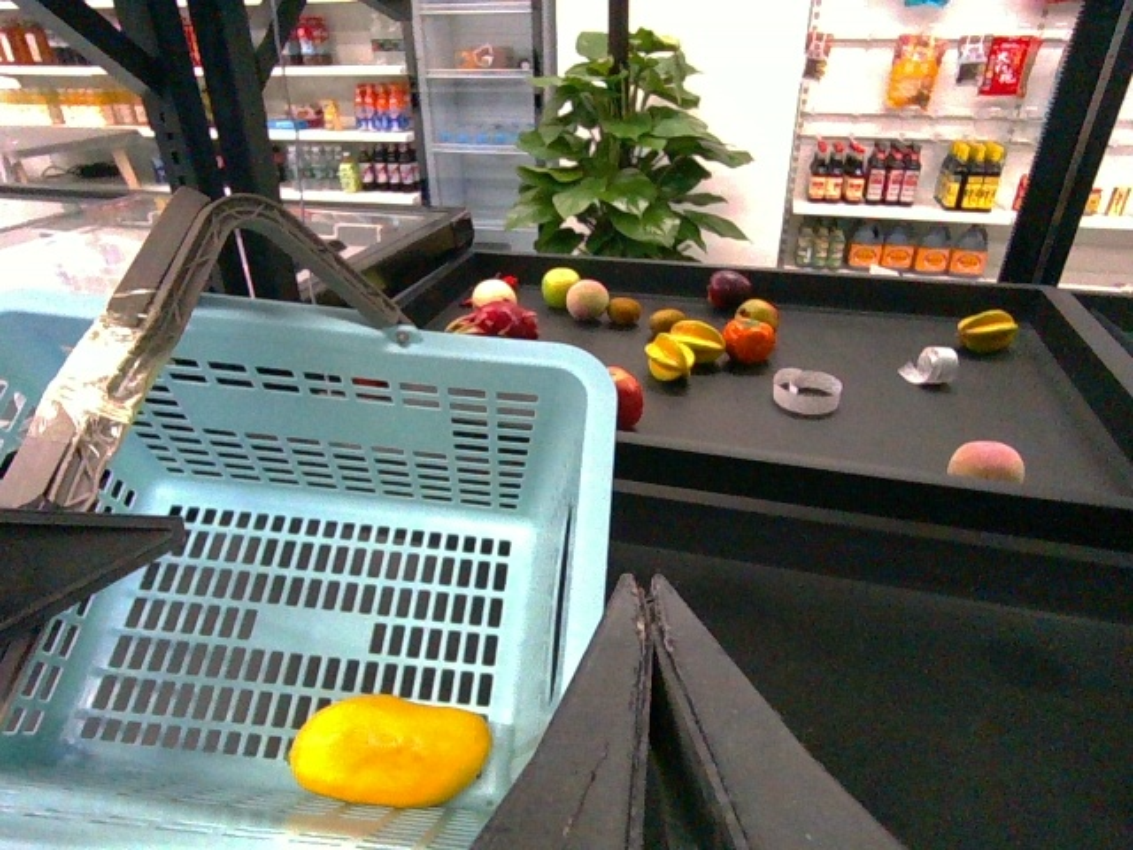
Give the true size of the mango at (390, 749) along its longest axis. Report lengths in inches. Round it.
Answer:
~5 inches.
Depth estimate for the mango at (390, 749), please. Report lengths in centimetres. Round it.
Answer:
~43 centimetres.
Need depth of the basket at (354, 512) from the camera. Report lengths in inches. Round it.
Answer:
~22 inches.
